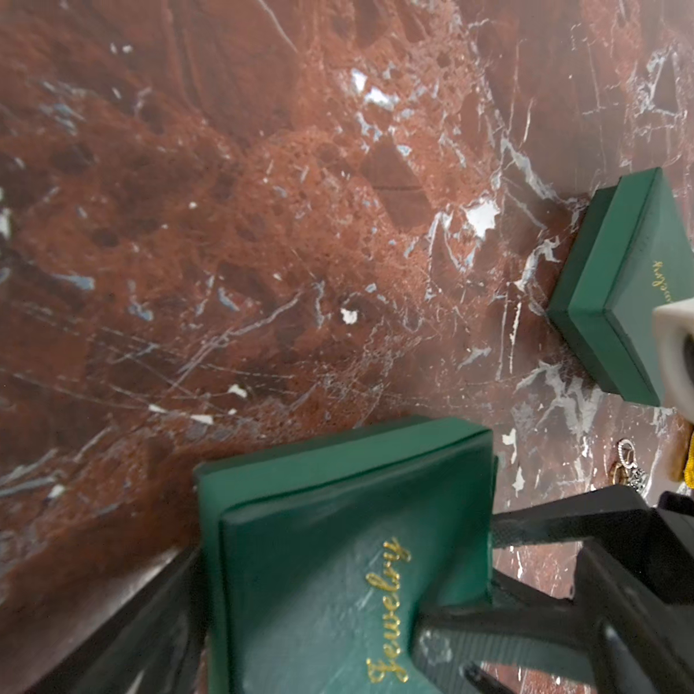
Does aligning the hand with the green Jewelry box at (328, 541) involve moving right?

No

